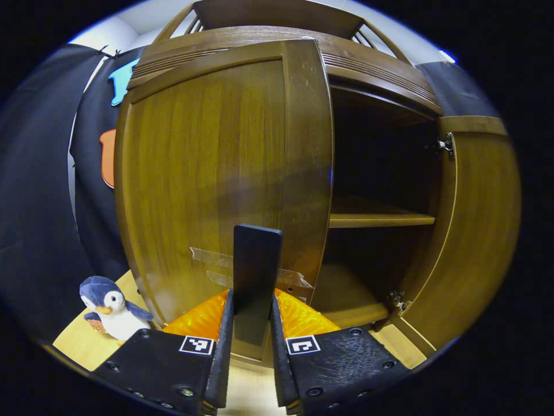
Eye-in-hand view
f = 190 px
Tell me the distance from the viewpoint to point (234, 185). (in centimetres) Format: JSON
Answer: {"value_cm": 14.4}
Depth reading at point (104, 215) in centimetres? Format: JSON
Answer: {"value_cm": 50.0}
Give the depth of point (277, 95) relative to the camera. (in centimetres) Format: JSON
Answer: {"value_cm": 11.8}
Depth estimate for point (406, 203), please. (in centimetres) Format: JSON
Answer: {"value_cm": 32.7}
